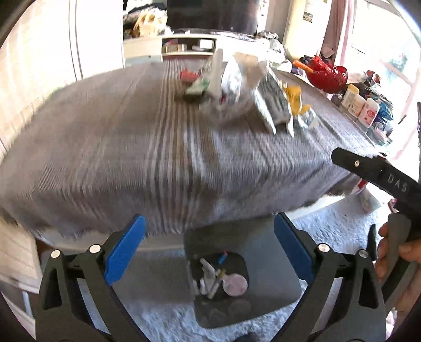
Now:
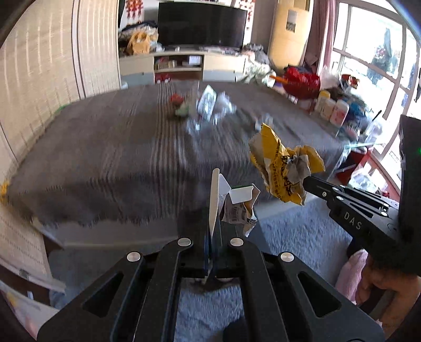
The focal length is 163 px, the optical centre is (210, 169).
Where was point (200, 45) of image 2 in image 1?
[212, 29]
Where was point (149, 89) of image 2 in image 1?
[155, 67]
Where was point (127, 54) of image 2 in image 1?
[133, 36]
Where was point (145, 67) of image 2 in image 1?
[152, 50]
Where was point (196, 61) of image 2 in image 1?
[207, 46]
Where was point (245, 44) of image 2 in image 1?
[259, 31]
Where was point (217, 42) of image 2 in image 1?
[230, 29]
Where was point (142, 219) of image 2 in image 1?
hidden
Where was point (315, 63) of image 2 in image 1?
[331, 57]
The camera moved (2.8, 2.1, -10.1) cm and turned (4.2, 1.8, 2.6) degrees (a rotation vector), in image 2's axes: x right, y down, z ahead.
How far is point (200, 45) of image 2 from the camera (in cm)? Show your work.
Match in image 1: (212, 29)
Lens distortion: too large to triangulate
Depth ≈ 152.6 cm
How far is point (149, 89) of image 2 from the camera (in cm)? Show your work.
Match in image 1: (155, 67)
Lens distortion: too large to triangulate
Depth ≈ 52.6 cm
